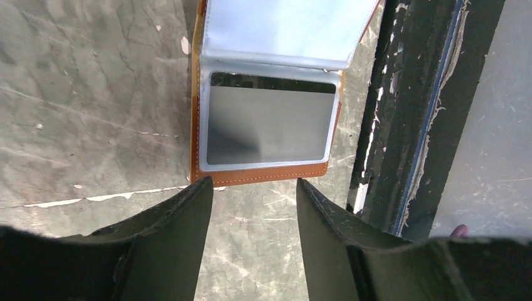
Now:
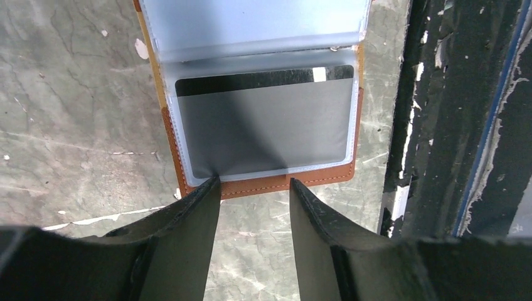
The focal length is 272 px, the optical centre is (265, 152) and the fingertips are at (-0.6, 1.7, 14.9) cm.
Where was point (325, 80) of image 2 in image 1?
[317, 92]
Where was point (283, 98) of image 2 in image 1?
[287, 101]
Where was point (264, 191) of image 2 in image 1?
[260, 180]
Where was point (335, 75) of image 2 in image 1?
[324, 90]
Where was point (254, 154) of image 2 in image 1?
[258, 146]
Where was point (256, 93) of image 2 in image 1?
[269, 94]
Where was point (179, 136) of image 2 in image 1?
[202, 122]
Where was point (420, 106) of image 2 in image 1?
[379, 120]
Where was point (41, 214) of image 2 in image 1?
[57, 187]
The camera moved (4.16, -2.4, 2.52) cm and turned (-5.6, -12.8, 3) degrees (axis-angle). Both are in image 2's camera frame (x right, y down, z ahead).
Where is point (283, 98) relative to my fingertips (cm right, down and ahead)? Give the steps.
Same point in image 1: (287, 101)
Lens distortion: small
With the camera's turn undone = (287, 101) rotated by (5.6, 12.8, -3) degrees = (348, 67)
Parallax in x = 348 − 283 = 65 px
Pixels from centre = 348 − 265 = 83 px
Depth = (focal length × move right − pixels from centre × move ahead) / parallax = (272 × 4.16 − 83 × 2.52) / 65 = (1131.52 − 209.16) / 65 = 922.36 / 65 = 14.2 cm
Right of the camera = (x − centre x) × depth / focal length = (283 − 265) × 14.2 / 272 = 0.9 cm
Down from the camera = (y − centre y) × depth / focal length = (98 − 152) × 14.2 / 272 = -2.8 cm
From the fingertips = (right, down, depth) − fingertips = (0.9, -2.8, 14.2) − (-0.6, 1.7, 14.9) = (1.5, -4.5, -0.7) cm
If I closed now, would that point be between the fingertips? no
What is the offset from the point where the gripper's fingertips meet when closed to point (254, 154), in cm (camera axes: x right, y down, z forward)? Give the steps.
Same point in image 1: (258, 146)
Lens distortion: small
With the camera's turn undone = (258, 146) rotated by (5.6, 12.8, -3) degrees = (319, 118)
Parallax in x = 319 − 254 = 65 px
Pixels from centre = 319 − 265 = 54 px
Depth = (focal length × move right − pixels from centre × move ahead) / parallax = (272 × 4.16 − 54 × 2.52) / 65 = (1131.52 − 136.08) / 65 = 995.44 / 65 = 15.3 cm
Right of the camera = (x − centre x) × depth / focal length = (254 − 265) × 15.3 / 272 = -0.6 cm
Down from the camera = (y − centre y) × depth / focal length = (154 − 152) × 15.3 / 272 = 0.1 cm
From the fingertips = (right, down, depth) − fingertips = (-0.6, 0.1, 15.3) − (-0.6, 1.7, 14.9) = (0.0, -1.6, 0.4) cm
If I closed now, would that point be between the fingertips? maybe
